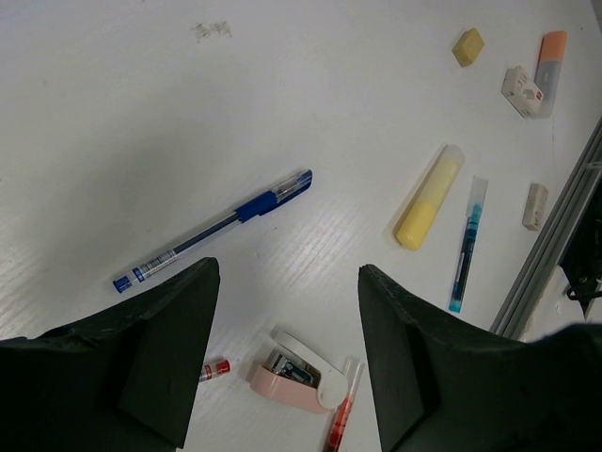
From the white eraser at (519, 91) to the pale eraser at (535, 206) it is 13.2 cm.
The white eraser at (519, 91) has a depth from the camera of 40.7 cm.
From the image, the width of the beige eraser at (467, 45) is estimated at 2.5 cm.
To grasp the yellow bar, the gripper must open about 2.4 cm.
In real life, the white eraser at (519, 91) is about 5.9 cm long.
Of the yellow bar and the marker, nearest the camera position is the yellow bar.
